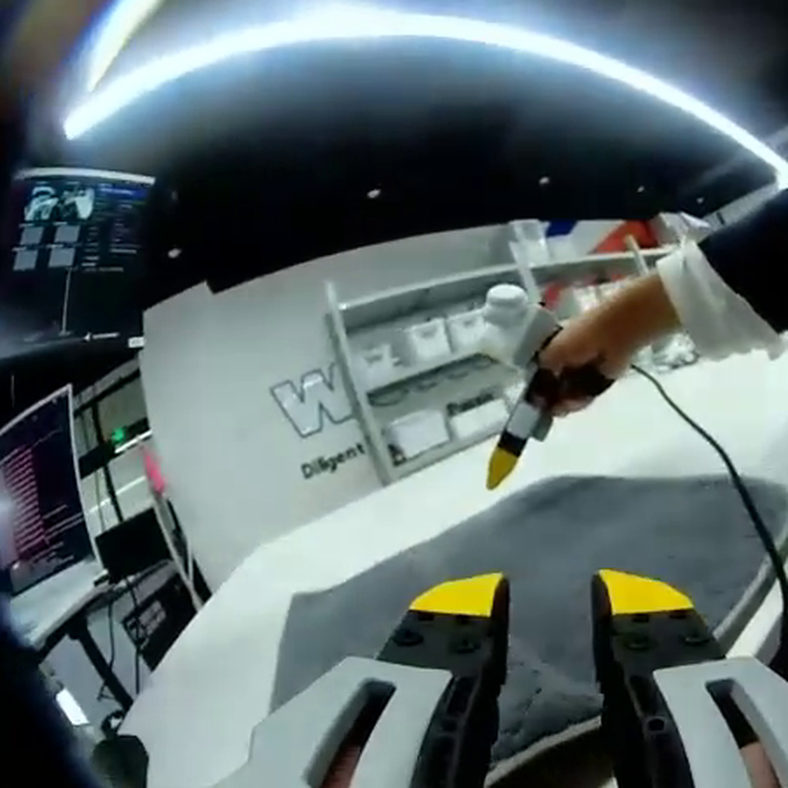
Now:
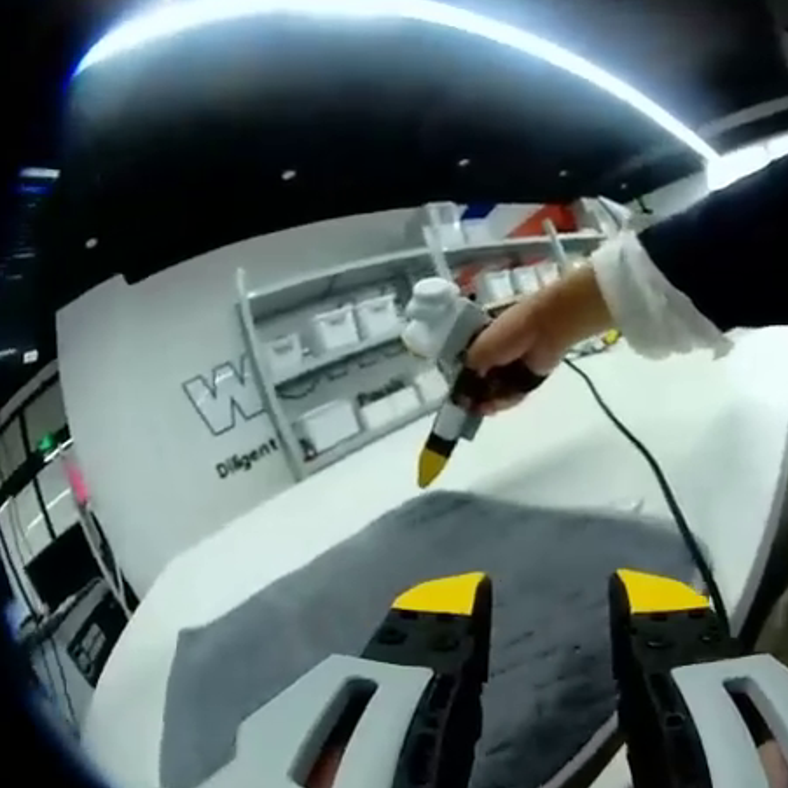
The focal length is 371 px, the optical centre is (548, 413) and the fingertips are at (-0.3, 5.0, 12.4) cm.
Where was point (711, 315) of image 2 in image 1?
[768, 316]
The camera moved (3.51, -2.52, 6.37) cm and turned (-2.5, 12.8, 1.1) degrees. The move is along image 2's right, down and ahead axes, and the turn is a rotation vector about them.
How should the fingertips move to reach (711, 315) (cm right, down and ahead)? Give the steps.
In image 1: (768, 316)
Lens distortion: too large to triangulate
Estimated depth ≈ 24.8 cm
Right of the camera ≈ 12.0 cm
Down from the camera ≈ -7.2 cm
Offset = (right, down, depth) - fingertips = (12.0, -7.2, 24.8) - (-0.3, 5.0, 12.4) = (12.3, -12.2, 12.4) cm
Between the fingers? no
